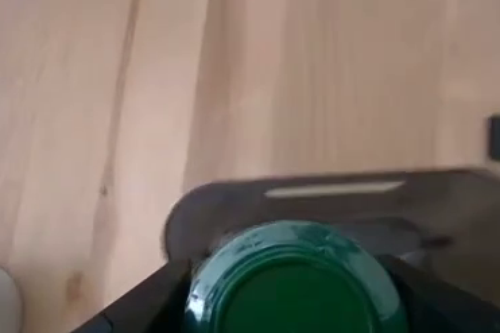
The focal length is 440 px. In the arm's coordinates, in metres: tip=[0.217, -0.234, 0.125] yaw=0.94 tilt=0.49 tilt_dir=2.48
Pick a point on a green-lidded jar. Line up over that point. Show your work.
Green-lidded jar: pixel (297, 320)
Where the gripper would land: (277, 279)
Offset right in the image ~ 0.000 m
Offset up in the image ~ -0.007 m
Image right, in the arm's axes = (cos(yaw), sin(yaw)) = (cos(0.94), sin(0.94)) = (0.590, 0.808)
Image up, in the arm's axes = (-sin(yaw), cos(yaw)) = (-0.808, 0.590)
Move = offset right * image right + offset up * image up = 0.000 * (0.590, 0.808) + (-0.007) * (-0.808, 0.590) = (0.006, -0.004) m
Goal = tip + move = (0.217, -0.234) + (0.006, -0.004) = (0.223, -0.238) m
Distance to move = sqrt(0.006**2 + (-0.004)**2) = 0.007 m
Lined up before the move (within 0.02 m)? 0.007 < 0.02, so yes
